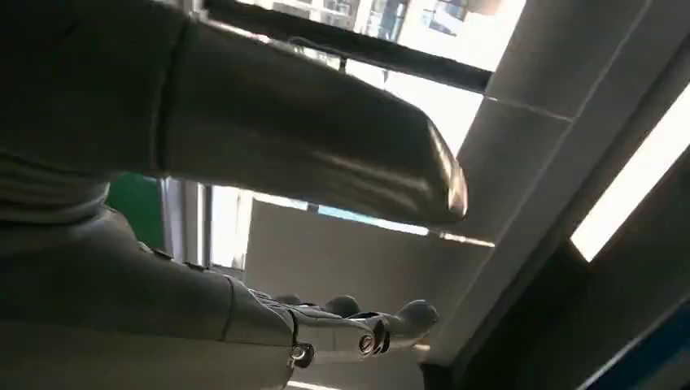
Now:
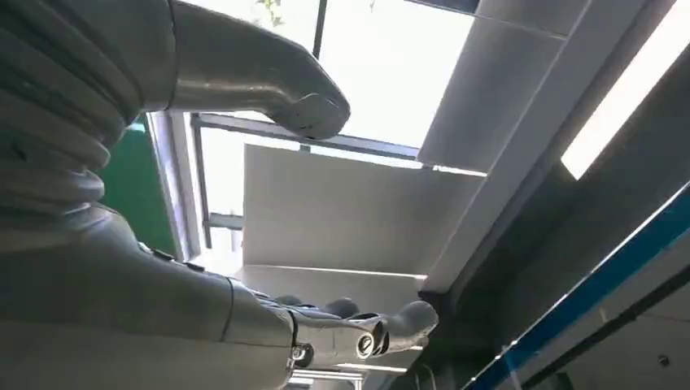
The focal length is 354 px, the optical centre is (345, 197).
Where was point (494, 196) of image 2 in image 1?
[502, 267]
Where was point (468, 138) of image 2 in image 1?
[476, 207]
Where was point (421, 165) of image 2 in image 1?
[426, 231]
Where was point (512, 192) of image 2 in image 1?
[520, 264]
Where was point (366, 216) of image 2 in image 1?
[370, 279]
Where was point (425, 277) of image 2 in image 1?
[427, 347]
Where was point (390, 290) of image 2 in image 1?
[391, 359]
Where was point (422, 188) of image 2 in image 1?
[428, 252]
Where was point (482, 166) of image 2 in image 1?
[490, 235]
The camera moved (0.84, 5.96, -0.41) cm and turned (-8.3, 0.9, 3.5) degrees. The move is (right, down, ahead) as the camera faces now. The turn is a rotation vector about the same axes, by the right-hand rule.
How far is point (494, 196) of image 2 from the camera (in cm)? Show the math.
In image 1: (502, 267)
Lens distortion: small
Corrected for the turn = (502, 267) rotated by (8.3, -0.9, -3.5) degrees = (495, 205)
Disparity in y = 205 - 196 = 9 px, too small to triangulate
Estimated depth ≈ 214.1 cm
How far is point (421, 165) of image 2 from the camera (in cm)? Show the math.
In image 1: (426, 231)
Lens distortion: small
Corrected for the turn = (426, 231) rotated by (8.3, -0.9, -3.5) degrees = (420, 175)
Disparity in y = 175 - 165 = 10 px
Pixels from centre = 175 - 197 = -22 px
Depth = (focal length * move down - pixels from centre * move ahead) / disparity = (354 * 5.96 - (-22) * (-0.41)) / 10 = (2109.84 - 9.02) / 10 = 2100.82 / 10 = 210.1 cm
